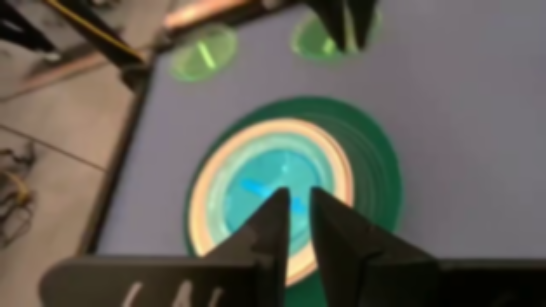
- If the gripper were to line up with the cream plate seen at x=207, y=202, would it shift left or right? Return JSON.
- {"value": "left"}
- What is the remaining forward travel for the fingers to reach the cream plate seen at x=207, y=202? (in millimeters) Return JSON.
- {"value_mm": 203}
